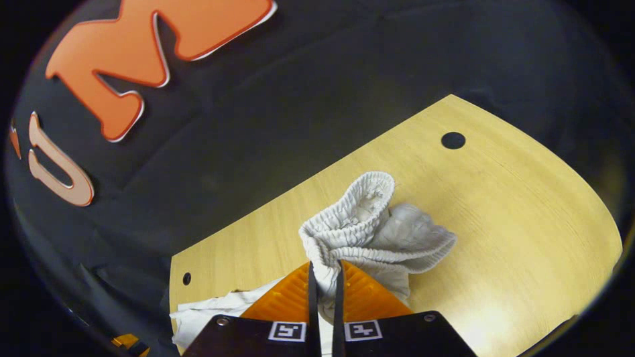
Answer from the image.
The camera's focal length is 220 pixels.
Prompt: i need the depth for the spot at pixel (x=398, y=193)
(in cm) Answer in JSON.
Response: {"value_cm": 40.1}

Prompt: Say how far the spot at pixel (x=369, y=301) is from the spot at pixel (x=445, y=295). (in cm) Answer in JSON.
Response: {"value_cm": 25.6}

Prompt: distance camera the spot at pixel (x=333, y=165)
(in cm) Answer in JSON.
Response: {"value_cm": 53.8}

